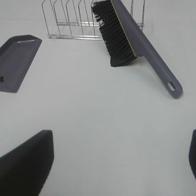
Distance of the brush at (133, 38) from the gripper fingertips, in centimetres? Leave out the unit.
40.4
